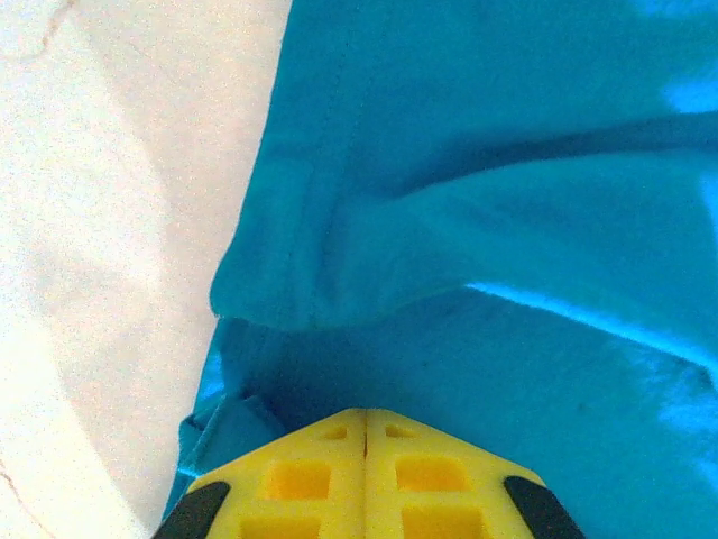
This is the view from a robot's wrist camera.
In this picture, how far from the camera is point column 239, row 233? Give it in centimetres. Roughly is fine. Approx. 11 centimetres
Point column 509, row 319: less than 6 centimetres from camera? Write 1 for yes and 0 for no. 0
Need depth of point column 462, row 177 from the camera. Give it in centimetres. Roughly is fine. Approx. 10 centimetres
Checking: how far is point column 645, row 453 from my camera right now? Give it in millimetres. Approx. 118 millimetres
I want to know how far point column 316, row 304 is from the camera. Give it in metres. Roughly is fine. Approx. 0.11 metres
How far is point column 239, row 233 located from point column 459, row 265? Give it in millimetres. Approx. 53 millimetres
